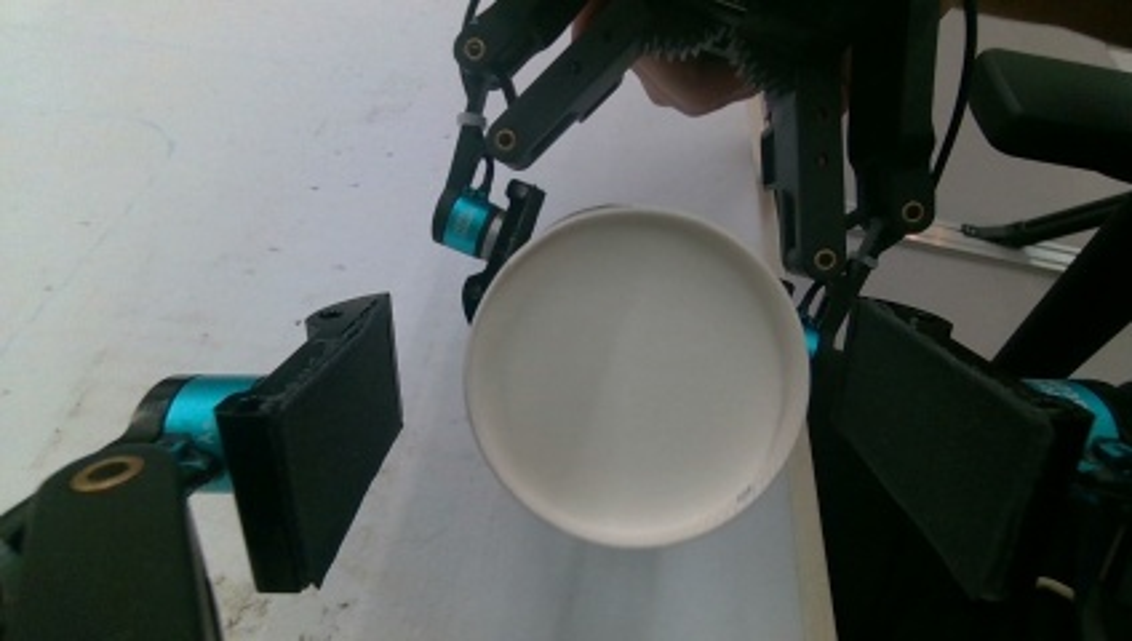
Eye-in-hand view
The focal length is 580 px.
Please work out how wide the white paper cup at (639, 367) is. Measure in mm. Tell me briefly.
Width-wise, the white paper cup at (639, 367) comes in at 55 mm.
